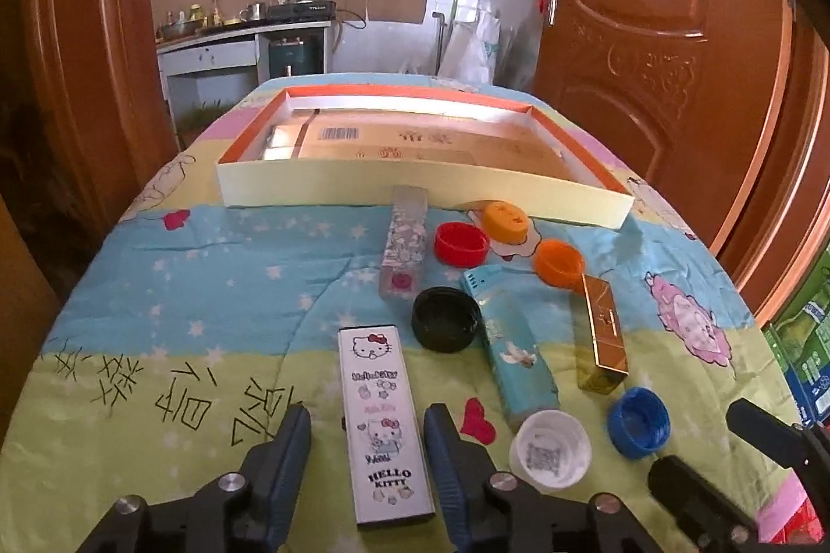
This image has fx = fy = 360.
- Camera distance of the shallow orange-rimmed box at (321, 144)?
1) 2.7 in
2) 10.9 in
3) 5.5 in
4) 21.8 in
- 2
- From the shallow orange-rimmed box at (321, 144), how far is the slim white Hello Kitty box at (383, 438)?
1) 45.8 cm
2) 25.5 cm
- 2
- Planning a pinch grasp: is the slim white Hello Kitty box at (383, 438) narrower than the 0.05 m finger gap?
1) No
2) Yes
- 2
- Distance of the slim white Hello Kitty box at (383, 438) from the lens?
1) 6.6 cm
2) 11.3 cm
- 2
